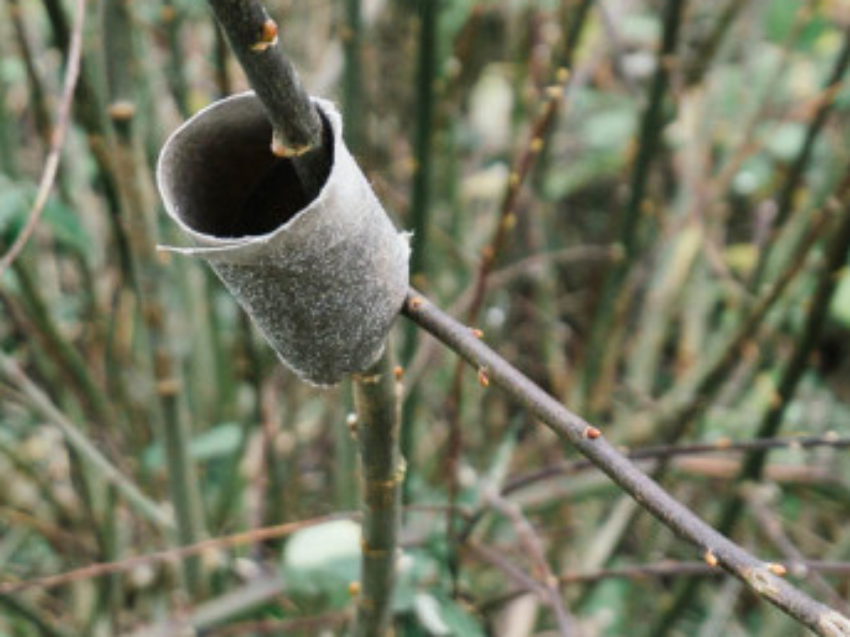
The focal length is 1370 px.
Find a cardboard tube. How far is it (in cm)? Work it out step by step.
Position in the image: (288, 236)
Endpoints: (192, 117), (380, 353)
Apparent size = √((380 − 192)² + (353 − 117)²) = 302 px
Real size ≈ 7.7 cm
Depth = focal length × real size ÷ apparent size = 1370 × 7.7 ÷ 302 = 34.9 cm
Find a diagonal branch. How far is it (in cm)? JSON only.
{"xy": [638, 479], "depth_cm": 34.6}
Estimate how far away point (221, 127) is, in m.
0.35
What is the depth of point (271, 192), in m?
0.38
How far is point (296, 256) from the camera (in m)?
0.33
